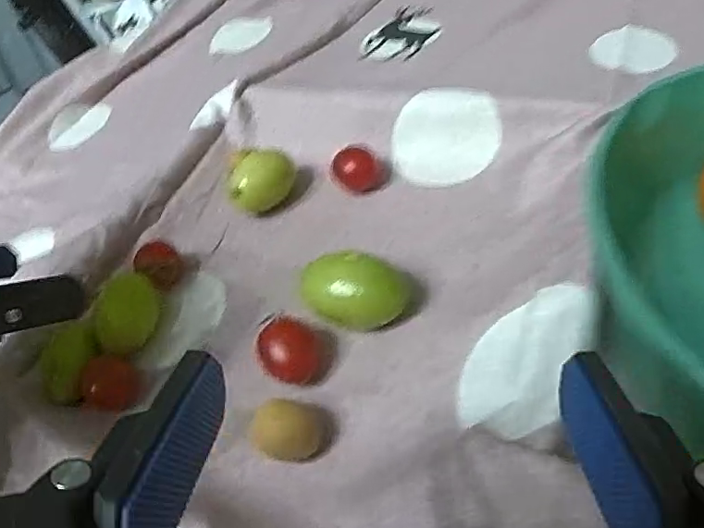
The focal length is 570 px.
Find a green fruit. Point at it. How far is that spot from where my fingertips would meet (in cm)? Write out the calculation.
Where the fingertips would meet: pixel (404, 371), depth ≈ 12.9 cm
Green fruit: pixel (356, 292), depth ≈ 24.8 cm
Forward = object depth − fingertip depth = 24.8 − 12.9 = 11.9 cm
Right of the fingertips ≈ -2.0 cm
Down from the fingertips ≈ -0.2 cm
Distance = √(forward² + right² + down²) = √(11.9² + (-2.0)² + (-0.2)²) = 12.1 cm
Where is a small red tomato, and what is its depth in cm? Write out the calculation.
Pixel: (290, 350)
Edges: (256, 339), (321, 361)
Size in pixels = √((321 − 256)² + (361 − 339)²) = 69 px
Physical size ≈ 3.1 cm
Distance = focal length × physical size ÷ size in pixels = 570 × 3.1 ÷ 69 = 25.6 cm
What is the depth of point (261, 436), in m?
0.211
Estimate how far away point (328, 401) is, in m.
0.237
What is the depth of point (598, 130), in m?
0.296
